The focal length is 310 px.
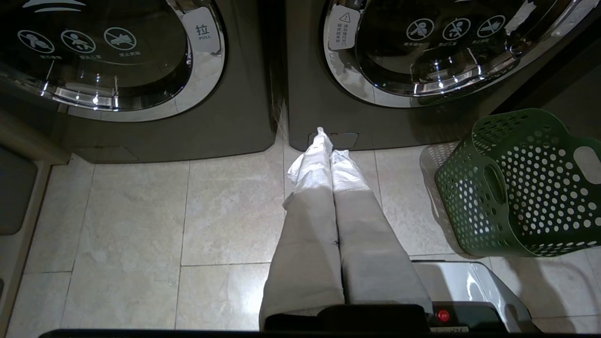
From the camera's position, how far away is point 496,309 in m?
0.726

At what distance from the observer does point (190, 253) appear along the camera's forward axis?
100.7 centimetres

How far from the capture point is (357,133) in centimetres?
100.6

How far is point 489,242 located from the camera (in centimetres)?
83.1

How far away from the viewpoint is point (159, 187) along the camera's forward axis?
108.7cm

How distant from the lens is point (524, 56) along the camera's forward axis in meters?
0.710

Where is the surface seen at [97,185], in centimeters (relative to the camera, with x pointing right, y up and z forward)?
(-71.8, -4.8, 108.6)

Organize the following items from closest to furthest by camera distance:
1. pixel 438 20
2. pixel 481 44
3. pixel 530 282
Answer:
pixel 438 20 → pixel 481 44 → pixel 530 282

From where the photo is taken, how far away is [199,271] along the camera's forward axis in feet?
3.242

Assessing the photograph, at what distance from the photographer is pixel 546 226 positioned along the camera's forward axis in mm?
919

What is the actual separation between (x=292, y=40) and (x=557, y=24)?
0.548 m

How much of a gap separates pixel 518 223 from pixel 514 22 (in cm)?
68.5

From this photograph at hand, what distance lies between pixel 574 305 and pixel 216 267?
1.149 m

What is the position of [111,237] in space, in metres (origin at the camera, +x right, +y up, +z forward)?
(-0.629, -0.220, 1.023)

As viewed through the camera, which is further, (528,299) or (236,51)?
(528,299)

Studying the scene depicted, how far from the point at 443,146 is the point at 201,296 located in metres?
1.001

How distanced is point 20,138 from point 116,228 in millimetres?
379

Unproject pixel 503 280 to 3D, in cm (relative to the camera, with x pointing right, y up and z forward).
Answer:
(65.8, -35.0, 98.0)

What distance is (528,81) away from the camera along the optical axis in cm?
89.4

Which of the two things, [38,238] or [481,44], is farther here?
[38,238]

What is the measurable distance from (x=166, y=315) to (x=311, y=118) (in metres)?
0.747

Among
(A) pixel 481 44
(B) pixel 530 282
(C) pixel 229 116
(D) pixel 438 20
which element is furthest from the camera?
(B) pixel 530 282
